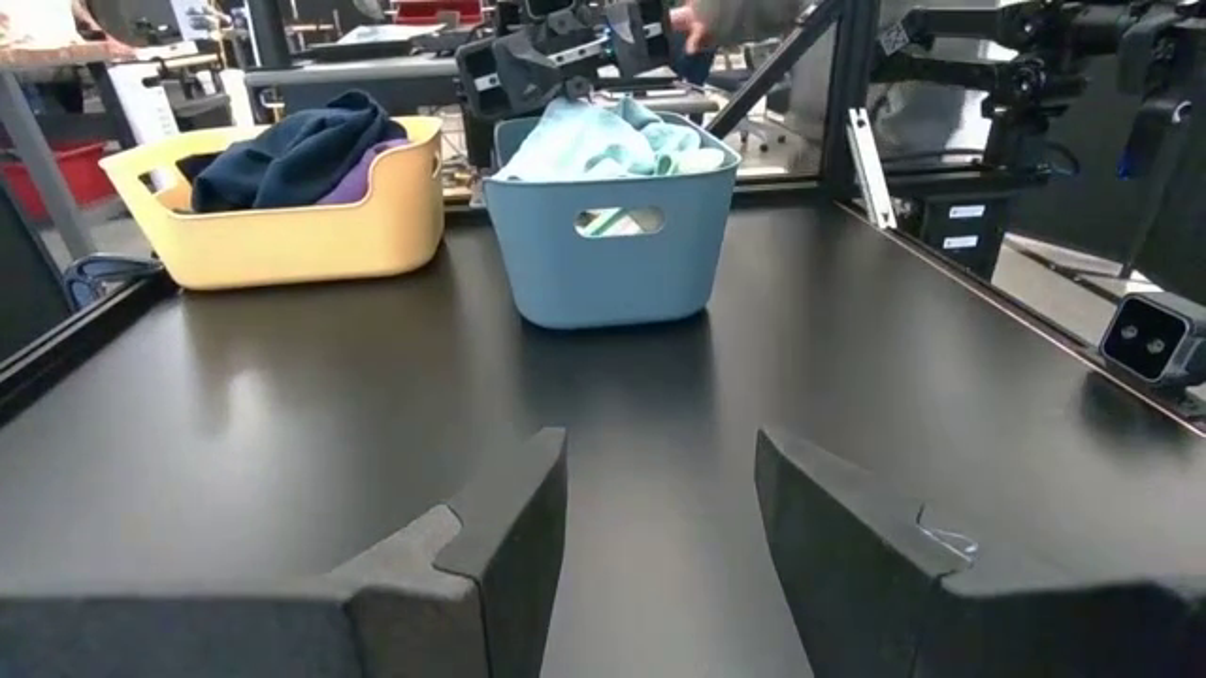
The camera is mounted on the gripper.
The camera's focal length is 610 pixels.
Centring the navy towel at <277, 170> horizontally in the photo means moving it to the right.
Measured along the camera's axes, the move that sends the purple towel at <349, 189> to where the navy towel at <277, 170> is comes to 5.2 centimeters left, 1.1 centimeters up and 2.0 centimeters back.
In this photo, the way the light blue towel at <588, 144> must go, left or right, to reach the navy towel at <277, 170> is left.
Which way the grey-blue bin at <626, 279> moves to reach the navy towel at <277, 170>, left or right in the image: left.
The grey-blue bin at <626, 279> is the target; the vertical direction the light blue towel at <588, 144> needs to travel in the image is down.
